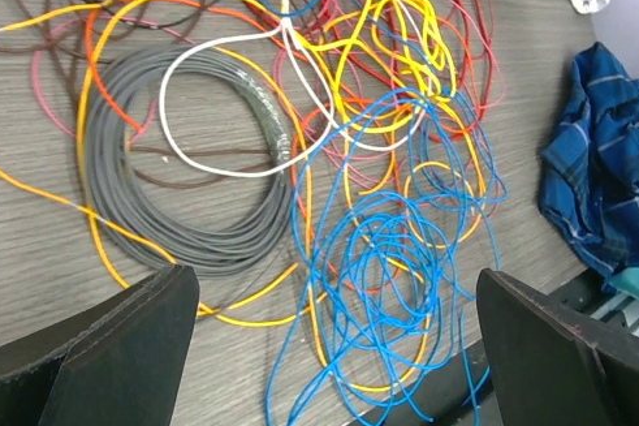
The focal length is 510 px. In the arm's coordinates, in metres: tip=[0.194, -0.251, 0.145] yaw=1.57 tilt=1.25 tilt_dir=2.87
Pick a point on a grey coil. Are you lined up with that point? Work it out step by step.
Grey coil: at (217, 253)
Going straight down, the gripper lands at: (166, 315)
Gap right in the picture ≈ 0.020 m
Gap up in the picture ≈ 0.032 m
Picture right, in the arm's axes = (cos(yaw), sin(yaw)) = (cos(1.57), sin(1.57)) = (0.001, 1.000)
Picture up, in the arm's axes = (-sin(yaw), cos(yaw)) = (-1.000, 0.001)
Move = gap right × picture right + gap up × picture up = 0.020 × (0.001, 1.000) + 0.032 × (-1.000, 0.001) = (-0.032, 0.020) m
New position = tip + move = (0.194, -0.251) + (-0.032, 0.020) = (0.162, -0.231) m
Length of the move = √((-0.032)² + 0.020²) = 0.038 m
Lined up (within 0.02 m)? 0.038 ≥ 0.02, so no
